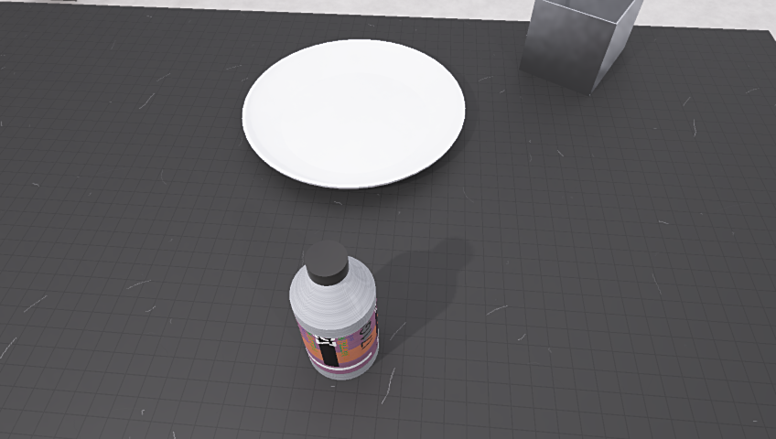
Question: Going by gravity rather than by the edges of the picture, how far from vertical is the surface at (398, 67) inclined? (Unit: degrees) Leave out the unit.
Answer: 66

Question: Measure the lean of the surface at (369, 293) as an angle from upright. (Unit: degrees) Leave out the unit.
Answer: 33

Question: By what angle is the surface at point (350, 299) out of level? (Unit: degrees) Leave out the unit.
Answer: 56

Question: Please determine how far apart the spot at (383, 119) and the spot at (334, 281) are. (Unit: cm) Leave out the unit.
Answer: 35.0

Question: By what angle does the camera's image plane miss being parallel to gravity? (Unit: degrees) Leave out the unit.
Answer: 53

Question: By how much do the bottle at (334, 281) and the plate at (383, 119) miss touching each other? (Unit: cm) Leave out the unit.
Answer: 13.7

